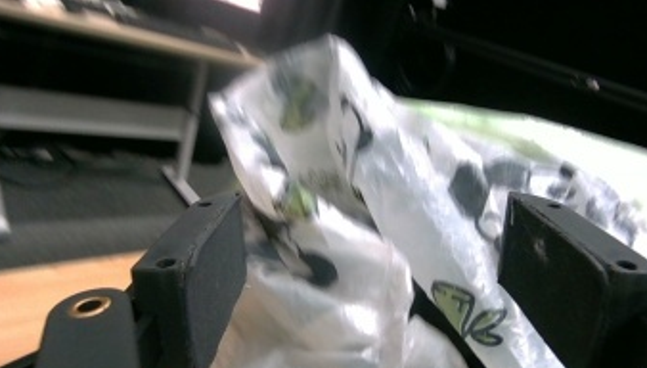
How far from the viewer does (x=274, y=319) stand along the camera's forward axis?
142mm

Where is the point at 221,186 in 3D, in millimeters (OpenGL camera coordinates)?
(-534, -16, -2185)

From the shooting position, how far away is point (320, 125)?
18.0cm

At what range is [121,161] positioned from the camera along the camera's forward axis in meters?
2.055

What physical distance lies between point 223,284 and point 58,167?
6.801ft

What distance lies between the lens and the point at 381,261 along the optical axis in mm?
147

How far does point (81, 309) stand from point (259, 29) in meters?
1.846

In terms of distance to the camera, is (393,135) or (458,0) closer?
(393,135)

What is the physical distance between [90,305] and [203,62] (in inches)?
74.53

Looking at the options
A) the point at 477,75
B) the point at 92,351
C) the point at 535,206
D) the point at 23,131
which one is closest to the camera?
the point at 92,351

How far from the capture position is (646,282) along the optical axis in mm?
66

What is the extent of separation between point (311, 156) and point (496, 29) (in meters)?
1.285

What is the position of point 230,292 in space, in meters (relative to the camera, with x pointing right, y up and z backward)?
(-0.020, -0.024, -0.091)

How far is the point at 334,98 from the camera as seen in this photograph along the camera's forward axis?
18.0 centimetres

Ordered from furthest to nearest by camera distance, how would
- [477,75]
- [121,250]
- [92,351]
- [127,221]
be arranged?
[127,221], [121,250], [477,75], [92,351]

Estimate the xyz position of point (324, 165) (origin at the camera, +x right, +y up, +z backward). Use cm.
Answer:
(0.1, 0.8, -17.5)

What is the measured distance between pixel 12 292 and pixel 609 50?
1268mm

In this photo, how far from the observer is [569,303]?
7.7 centimetres

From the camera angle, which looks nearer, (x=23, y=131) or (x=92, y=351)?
(x=92, y=351)

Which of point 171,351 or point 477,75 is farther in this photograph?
point 477,75

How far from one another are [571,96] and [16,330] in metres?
1.219

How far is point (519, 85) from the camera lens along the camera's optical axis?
1191 mm

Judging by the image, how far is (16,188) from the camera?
1.592 m
